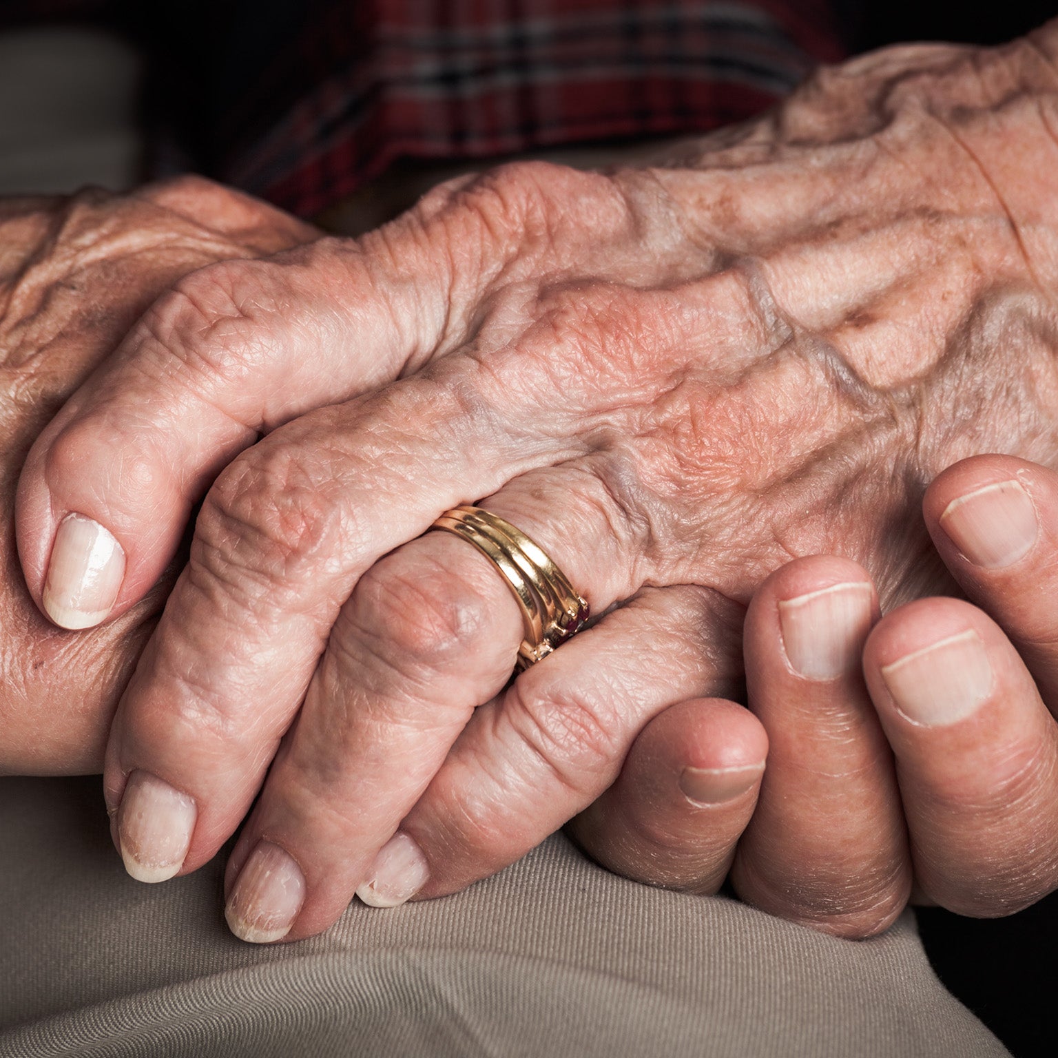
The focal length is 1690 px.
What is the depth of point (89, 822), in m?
0.23
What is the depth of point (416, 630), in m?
0.19
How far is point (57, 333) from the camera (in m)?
0.23
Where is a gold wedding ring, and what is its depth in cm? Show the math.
Location: (523, 580)
Edges: (467, 507), (569, 638)
Size in pixels = √((569 - 467)² + (638 - 507)²) = 166 px
Actual size ≈ 2.0 cm
Depth = focal length · actual size / size in pixels = 1690 · 2.0 / 166 = 20.4 cm
